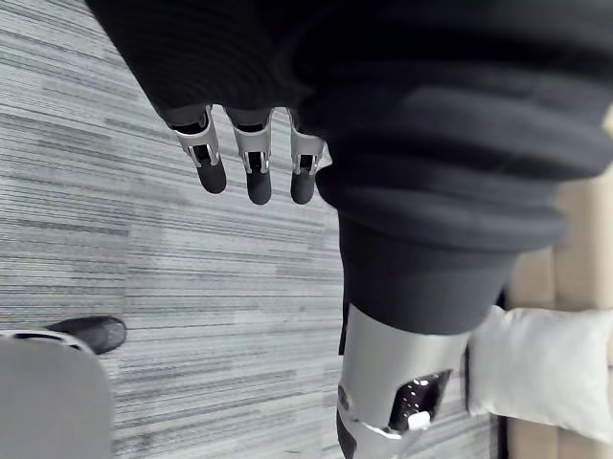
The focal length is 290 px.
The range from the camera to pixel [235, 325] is 63.0 centimetres.
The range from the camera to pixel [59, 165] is 49.2 centimetres.
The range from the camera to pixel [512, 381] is 99.4 centimetres.
